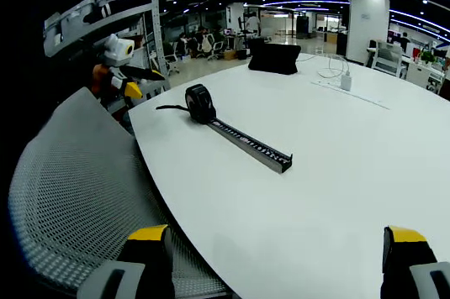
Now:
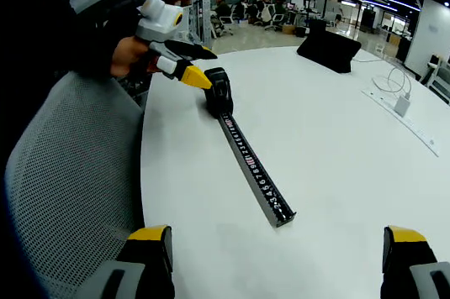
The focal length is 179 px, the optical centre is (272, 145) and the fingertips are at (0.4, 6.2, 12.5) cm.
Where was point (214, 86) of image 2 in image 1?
[199, 97]
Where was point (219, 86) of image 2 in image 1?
[203, 95]
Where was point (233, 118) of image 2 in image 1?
[218, 119]
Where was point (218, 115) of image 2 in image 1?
[206, 121]
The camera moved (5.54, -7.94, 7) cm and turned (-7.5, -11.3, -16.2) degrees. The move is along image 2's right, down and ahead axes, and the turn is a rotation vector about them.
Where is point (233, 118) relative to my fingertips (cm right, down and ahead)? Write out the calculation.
Match in image 1: (218, 119)
Lens distortion: small
Corrected for the turn = (218, 119) rotated by (7.5, 11.3, 16.2) degrees = (266, 87)
Parallax in x = 266 - 233 = 33 px
Pixels from centre = 266 - 272 = -6 px
Depth = (focal length * move right - pixels from centre * move ahead) / parallax = (179 * 5.54 - (-6) * 7) / 33 = (991.66 - (-42)) / 33 = 1033.66 / 33 = 31.3 cm
Right of the camera: about -7.0 cm
Down from the camera: about -4.8 cm
Offset = (right, down, depth) - fingertips = (-7.0, -4.8, 31.3) - (0.4, 6.2, 12.5) = (-7.4, -11.0, 18.8) cm
Is that point where the fingertips would close? no
